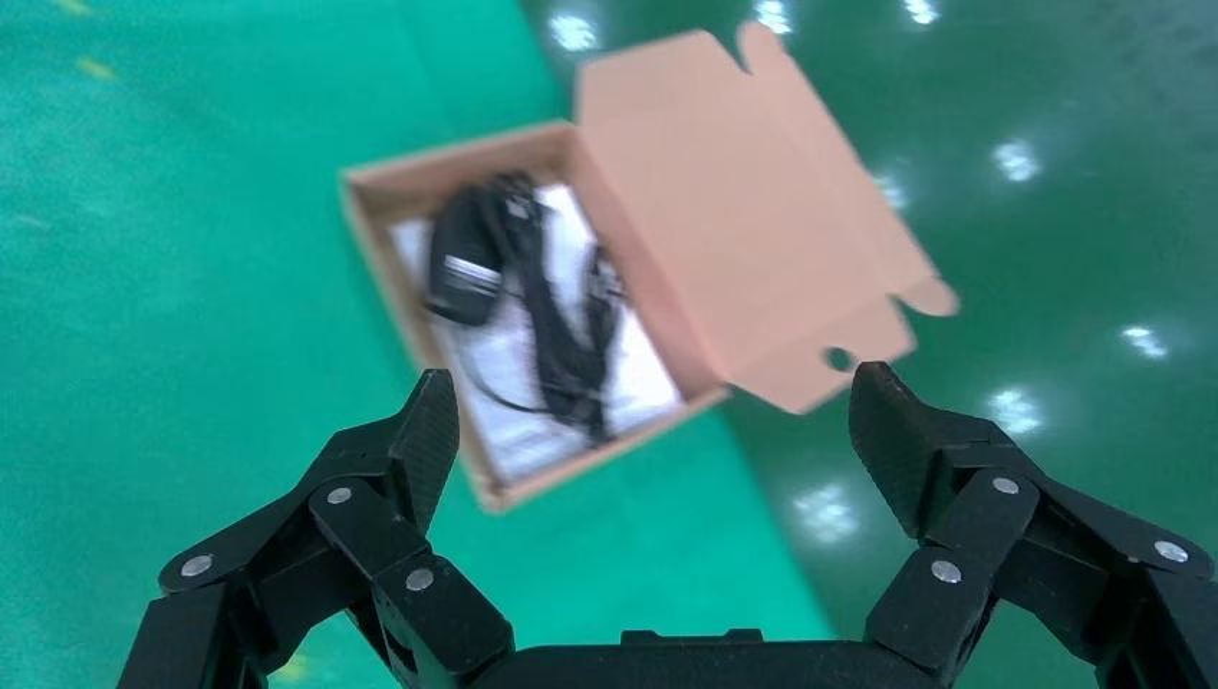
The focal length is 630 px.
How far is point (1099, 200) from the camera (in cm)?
72.5
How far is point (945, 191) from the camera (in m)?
0.65
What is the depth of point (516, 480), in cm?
42.5
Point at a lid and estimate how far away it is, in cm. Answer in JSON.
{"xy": [780, 243], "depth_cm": 49.8}
